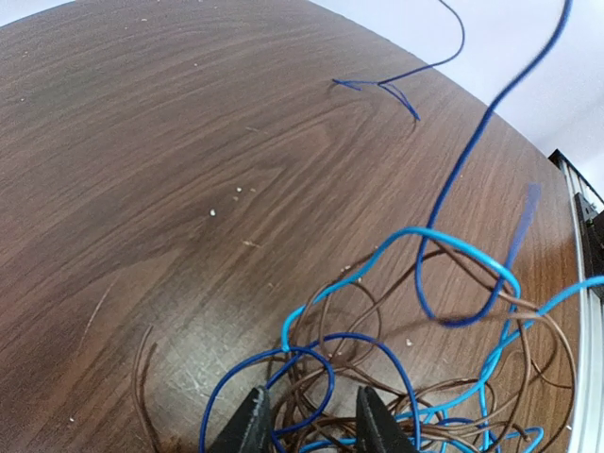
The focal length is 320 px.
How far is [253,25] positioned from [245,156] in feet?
0.81

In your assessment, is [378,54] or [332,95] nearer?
[332,95]

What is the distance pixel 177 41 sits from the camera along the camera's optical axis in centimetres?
25.3

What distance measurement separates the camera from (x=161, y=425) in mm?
96

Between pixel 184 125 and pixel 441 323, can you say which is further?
pixel 184 125

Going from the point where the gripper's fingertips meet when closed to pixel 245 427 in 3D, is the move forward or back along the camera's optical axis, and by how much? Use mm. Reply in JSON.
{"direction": "back", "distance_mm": 26}

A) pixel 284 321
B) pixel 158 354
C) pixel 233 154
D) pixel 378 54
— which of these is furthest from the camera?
pixel 378 54

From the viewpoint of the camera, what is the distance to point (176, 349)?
115 mm

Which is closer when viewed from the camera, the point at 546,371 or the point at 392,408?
the point at 392,408

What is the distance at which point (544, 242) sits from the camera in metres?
0.25

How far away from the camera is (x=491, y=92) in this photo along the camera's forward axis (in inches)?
17.51

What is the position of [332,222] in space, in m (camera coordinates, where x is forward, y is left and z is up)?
(0.178, -0.013, 0.008)

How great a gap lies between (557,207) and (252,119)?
362 mm

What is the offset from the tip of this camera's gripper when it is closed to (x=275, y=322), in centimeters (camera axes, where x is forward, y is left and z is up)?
(4.2, 1.6, 1.5)

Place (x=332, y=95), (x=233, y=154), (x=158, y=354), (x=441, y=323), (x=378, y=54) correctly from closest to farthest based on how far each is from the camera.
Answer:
(x=158, y=354), (x=441, y=323), (x=233, y=154), (x=332, y=95), (x=378, y=54)

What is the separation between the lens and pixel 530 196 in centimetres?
29.2

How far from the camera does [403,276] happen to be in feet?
0.56

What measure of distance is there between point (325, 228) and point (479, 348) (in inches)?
4.52

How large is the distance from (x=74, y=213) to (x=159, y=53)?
18.5 cm

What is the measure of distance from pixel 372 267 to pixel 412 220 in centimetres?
5.5

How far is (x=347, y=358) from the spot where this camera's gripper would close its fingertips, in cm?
4.5

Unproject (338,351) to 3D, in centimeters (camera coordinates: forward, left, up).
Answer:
(13.5, -1.3, -5.1)

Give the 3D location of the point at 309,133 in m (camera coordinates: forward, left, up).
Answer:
(0.219, 0.001, 0.073)

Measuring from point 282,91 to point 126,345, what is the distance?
0.22m

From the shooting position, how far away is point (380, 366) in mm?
137

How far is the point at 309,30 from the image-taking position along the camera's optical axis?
35.7 cm

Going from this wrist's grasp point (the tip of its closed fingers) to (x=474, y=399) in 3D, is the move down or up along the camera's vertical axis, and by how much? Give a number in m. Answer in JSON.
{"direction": "down", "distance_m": 0.034}
